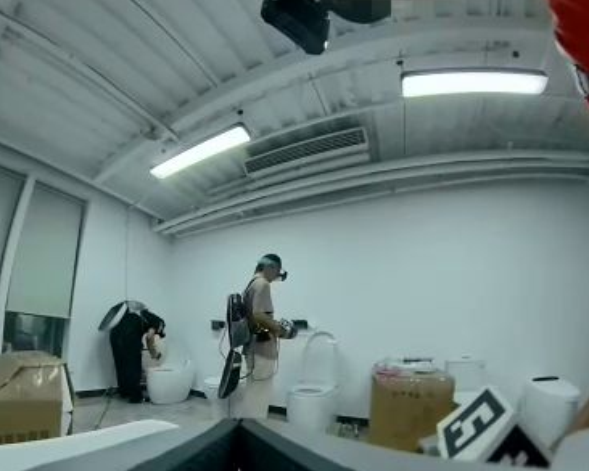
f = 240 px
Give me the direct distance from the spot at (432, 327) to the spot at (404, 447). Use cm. ~124.9 cm
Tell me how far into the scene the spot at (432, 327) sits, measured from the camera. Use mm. ~2307 mm
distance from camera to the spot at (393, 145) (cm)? ~279.0 cm
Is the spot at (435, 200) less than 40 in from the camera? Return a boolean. False
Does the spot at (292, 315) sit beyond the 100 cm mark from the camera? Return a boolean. True
